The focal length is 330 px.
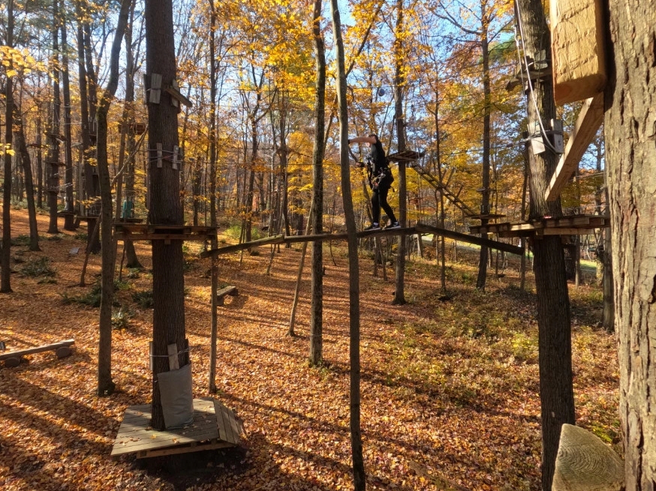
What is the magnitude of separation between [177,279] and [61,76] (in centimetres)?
1966

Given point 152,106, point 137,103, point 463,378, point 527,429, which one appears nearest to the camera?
point 152,106

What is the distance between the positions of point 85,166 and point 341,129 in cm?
1007

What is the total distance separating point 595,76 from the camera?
1.13m

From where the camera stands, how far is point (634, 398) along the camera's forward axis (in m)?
1.05

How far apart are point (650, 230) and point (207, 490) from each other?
5894mm

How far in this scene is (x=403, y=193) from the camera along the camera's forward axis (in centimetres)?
1269

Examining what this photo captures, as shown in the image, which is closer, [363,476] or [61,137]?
[363,476]

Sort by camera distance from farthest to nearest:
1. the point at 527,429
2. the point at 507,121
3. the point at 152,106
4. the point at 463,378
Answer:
the point at 507,121, the point at 463,378, the point at 527,429, the point at 152,106

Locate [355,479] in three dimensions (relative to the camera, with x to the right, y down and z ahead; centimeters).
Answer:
(35, 303, 430)

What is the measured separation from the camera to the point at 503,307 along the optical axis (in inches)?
478

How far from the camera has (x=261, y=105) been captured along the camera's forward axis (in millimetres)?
16252

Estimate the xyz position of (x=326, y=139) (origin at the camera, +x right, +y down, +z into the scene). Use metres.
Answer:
(-0.07, -3.01, 9.31)

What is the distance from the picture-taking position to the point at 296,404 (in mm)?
6835

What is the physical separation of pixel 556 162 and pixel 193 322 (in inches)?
408

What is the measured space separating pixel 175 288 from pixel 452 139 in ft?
55.7

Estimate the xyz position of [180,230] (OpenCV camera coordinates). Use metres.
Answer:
(-2.22, -0.23, 4.89)

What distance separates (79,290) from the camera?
1201 cm

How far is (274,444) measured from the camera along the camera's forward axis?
5.68 meters

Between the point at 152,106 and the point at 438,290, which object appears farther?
the point at 438,290

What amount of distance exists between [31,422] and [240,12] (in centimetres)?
1114

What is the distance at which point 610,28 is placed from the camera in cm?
110

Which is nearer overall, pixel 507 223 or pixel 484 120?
pixel 507 223
